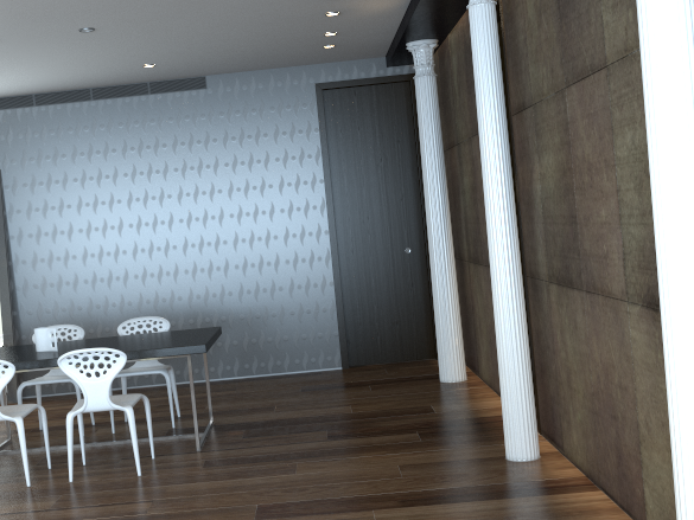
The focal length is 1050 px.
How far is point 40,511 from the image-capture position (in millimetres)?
5810

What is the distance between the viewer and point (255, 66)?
10.0 m

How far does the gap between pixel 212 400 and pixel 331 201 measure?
2.38 m

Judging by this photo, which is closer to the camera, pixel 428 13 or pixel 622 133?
pixel 622 133

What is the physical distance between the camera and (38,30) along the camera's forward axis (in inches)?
284

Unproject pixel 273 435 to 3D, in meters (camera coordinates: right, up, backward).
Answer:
(-0.52, -1.24, -7.40)

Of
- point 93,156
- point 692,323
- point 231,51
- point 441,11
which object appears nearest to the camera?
point 692,323

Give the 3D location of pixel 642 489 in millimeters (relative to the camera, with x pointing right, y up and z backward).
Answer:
(1267, -991, -4635)

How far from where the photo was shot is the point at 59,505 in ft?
19.4

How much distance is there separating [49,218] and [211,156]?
1723 millimetres

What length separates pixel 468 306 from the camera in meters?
9.38

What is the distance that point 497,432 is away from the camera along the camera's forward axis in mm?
6866

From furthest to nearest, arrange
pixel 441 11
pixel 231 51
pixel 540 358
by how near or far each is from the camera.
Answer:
pixel 231 51, pixel 441 11, pixel 540 358

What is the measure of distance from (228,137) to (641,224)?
6.48 metres

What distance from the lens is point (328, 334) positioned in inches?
408

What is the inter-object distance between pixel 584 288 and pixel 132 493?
281 centimetres

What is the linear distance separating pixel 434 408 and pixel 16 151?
5.02 m

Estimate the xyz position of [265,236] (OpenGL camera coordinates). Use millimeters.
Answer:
(-806, 233, -10294)

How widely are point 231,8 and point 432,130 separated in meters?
2.35

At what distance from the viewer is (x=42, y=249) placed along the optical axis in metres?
10.2

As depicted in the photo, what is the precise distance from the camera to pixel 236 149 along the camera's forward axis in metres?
10.3

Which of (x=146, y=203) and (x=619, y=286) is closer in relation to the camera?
(x=619, y=286)
